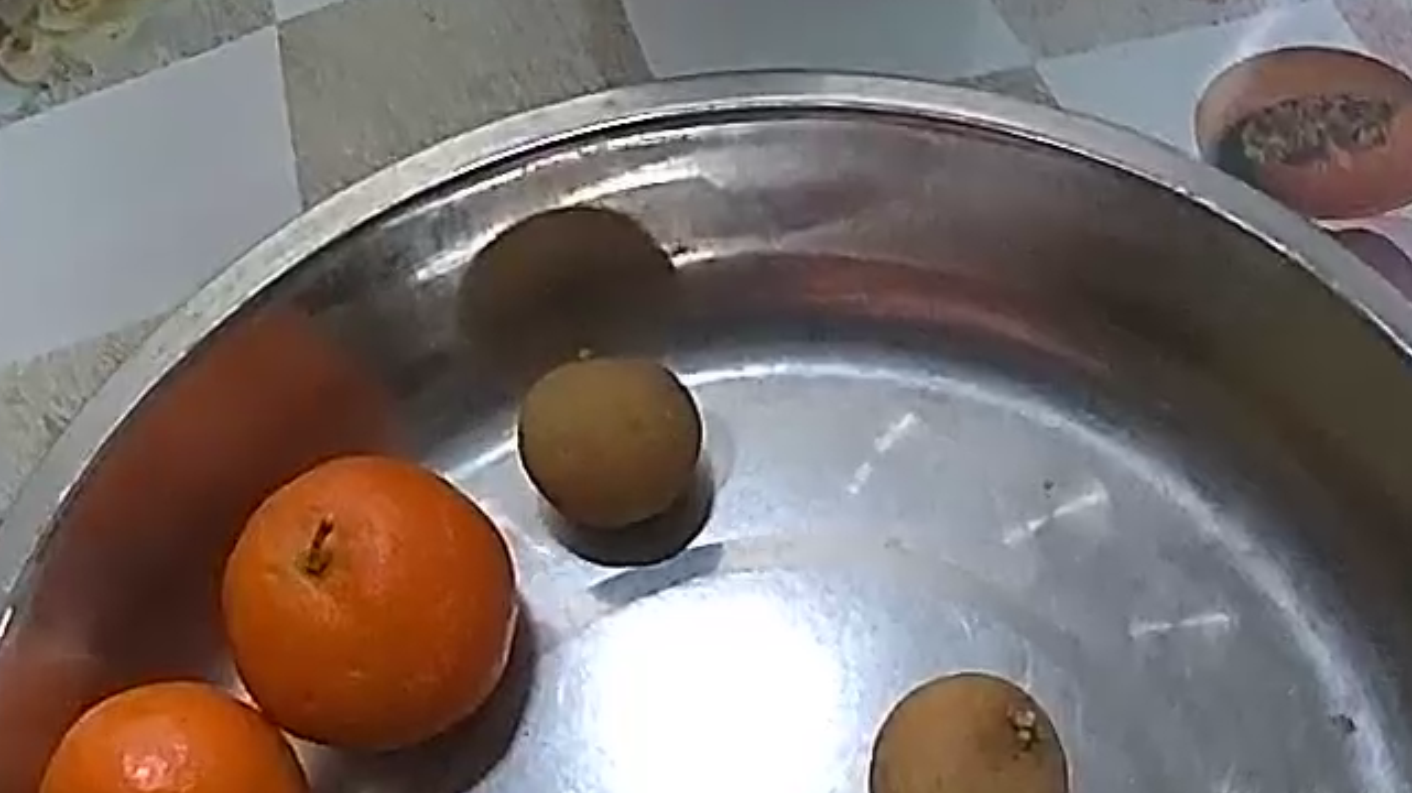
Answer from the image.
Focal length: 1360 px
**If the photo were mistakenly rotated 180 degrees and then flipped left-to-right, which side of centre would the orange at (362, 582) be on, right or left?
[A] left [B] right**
A

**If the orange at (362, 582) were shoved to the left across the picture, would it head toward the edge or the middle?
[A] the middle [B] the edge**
B

